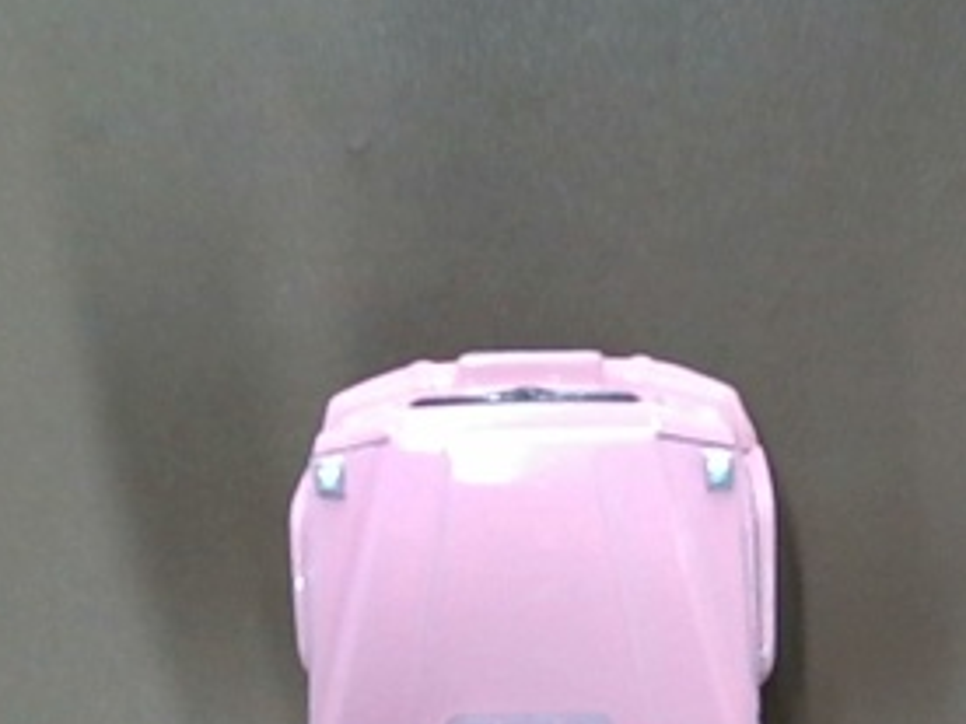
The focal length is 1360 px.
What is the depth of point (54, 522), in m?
0.17
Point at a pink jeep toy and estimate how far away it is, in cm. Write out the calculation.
Location: (533, 543)
Edges: (302, 651), (771, 644)
Apparent size = √((771 − 302)² + (651 − 644)²) = 469 px
True size ≈ 4.5 cm
Depth = focal length × true size / apparent size = 1360 × 4.5 / 469 = 13.0 cm
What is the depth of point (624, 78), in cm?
16.0
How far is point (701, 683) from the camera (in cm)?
13.0
